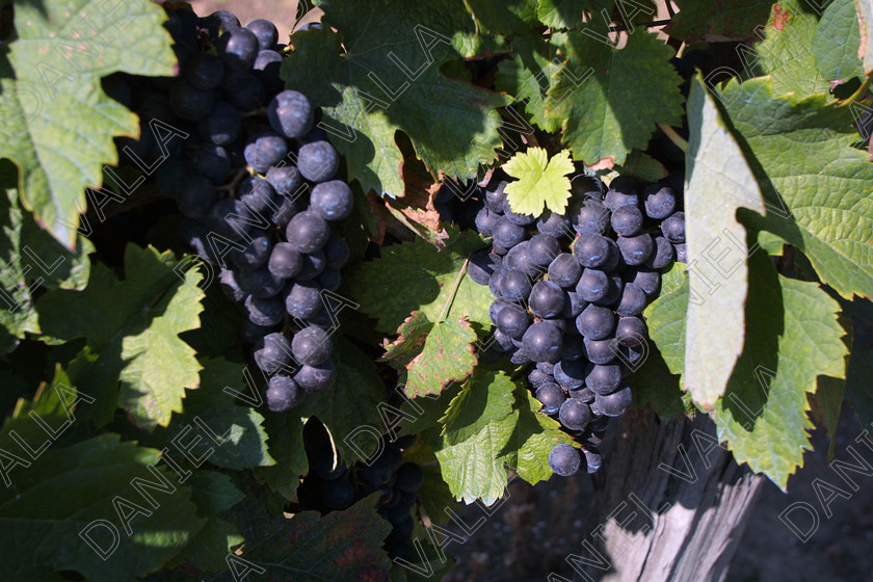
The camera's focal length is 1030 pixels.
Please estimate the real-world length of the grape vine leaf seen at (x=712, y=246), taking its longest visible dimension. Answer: 11.1 centimeters or so.
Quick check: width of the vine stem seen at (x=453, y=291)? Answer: Approximately 0.2 centimeters.
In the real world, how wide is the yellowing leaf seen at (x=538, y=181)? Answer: Around 2.7 centimeters across.
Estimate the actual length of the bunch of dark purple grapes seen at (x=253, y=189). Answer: close to 13.5 centimeters
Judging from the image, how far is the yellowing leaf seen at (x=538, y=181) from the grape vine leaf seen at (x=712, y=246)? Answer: Just about 6.9 centimeters.
